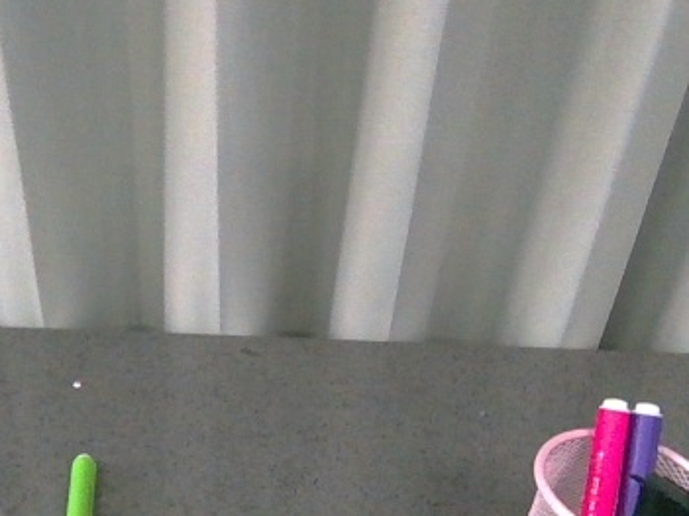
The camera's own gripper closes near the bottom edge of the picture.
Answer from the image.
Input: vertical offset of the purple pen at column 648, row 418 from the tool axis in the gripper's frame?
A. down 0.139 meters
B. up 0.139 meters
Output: A.
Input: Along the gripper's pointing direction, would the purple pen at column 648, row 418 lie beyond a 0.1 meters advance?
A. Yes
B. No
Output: A.
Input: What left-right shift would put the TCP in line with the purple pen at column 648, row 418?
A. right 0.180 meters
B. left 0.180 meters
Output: A.
